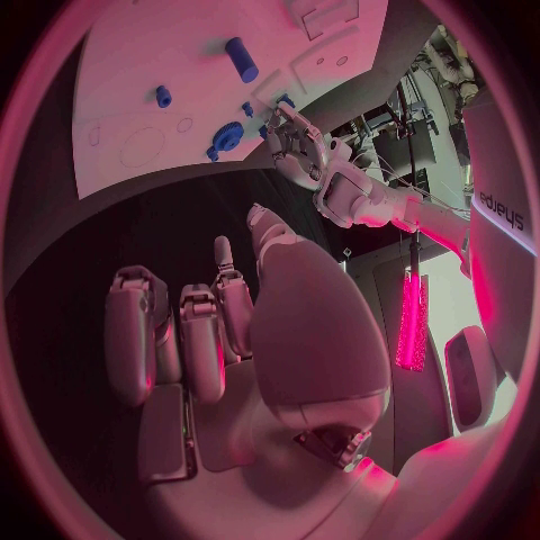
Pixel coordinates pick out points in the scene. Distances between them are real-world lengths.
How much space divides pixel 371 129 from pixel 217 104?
54.81 inches

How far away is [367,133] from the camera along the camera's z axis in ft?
2.906

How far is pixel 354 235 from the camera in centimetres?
245.4

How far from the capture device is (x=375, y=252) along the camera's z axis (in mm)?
2197

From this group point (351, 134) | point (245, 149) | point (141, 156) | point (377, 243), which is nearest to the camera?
point (141, 156)

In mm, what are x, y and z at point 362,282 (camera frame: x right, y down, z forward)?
(1444, 165, 1990)

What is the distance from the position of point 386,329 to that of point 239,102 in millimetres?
1967

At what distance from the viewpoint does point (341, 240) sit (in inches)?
102.90

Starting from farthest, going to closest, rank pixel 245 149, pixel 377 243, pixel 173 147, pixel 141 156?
pixel 377 243, pixel 245 149, pixel 173 147, pixel 141 156

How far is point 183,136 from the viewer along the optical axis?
0.579 ft

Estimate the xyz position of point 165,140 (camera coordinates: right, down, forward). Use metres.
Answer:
(-0.140, -0.145, 0.156)

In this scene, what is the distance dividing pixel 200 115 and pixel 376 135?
5.002 feet

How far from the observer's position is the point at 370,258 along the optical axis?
7.166ft

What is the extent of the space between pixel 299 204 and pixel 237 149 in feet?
6.293

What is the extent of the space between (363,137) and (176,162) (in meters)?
1.443

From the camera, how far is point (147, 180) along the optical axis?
0.676ft

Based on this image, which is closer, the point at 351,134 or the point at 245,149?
the point at 245,149

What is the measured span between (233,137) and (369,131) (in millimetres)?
1306

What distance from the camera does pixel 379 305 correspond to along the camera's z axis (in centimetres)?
157.3

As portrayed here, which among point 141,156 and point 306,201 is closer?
point 141,156

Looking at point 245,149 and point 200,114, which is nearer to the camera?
point 200,114

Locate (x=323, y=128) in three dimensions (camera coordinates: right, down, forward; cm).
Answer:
(22.8, -44.4, 47.7)

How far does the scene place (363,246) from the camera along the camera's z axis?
93.90 inches
